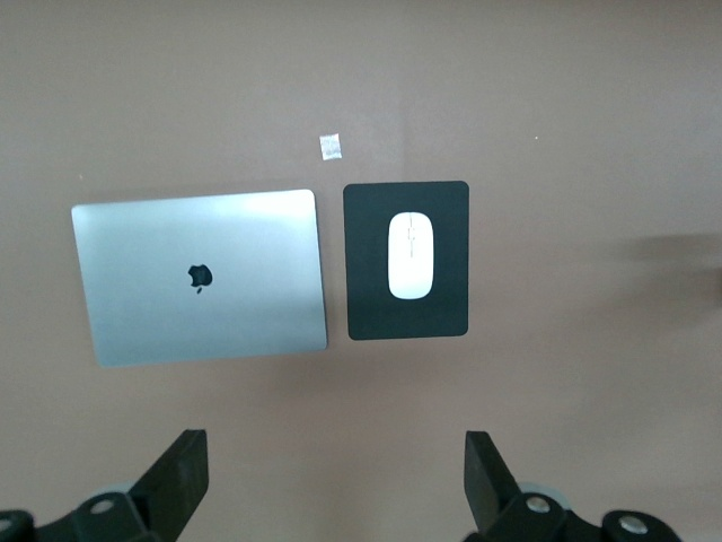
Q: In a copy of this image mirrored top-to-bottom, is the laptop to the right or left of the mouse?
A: Left.
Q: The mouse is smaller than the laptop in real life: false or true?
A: True.
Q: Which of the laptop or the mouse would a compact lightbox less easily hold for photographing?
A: The laptop.
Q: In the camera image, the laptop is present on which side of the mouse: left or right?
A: Left.
